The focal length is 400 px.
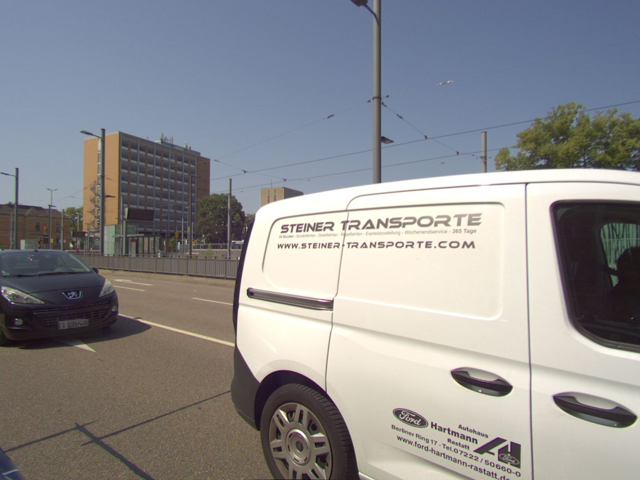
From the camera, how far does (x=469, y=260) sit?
166 cm

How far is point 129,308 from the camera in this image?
9211 mm

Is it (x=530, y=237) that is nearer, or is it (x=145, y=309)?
(x=530, y=237)

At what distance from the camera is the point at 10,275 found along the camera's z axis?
22.5 feet

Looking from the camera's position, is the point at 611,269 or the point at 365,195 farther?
the point at 365,195

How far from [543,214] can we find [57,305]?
20.6 feet

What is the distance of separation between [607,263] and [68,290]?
6751mm

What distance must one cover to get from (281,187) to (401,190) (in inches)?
33.9

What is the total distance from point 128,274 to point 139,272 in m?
0.69

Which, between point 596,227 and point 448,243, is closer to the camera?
point 596,227

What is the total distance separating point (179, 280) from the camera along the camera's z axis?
18.0 m

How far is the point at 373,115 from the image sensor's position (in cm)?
218

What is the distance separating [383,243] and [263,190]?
1036 mm

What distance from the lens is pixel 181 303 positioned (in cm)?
1054

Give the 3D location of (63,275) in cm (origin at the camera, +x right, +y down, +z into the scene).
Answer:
(-416, 55, 622)

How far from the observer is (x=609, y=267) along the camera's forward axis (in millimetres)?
1419

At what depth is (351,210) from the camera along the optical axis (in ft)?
7.35

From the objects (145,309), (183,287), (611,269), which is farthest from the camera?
(183,287)

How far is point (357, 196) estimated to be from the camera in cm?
221

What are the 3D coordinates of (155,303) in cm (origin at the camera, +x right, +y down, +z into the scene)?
(-434, 163, 1026)

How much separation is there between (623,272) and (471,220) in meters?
0.57

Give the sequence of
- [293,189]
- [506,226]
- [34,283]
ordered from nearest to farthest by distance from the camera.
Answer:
[506,226] < [293,189] < [34,283]

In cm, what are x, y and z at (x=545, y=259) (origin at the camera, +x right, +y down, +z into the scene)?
(83, 7, 153)
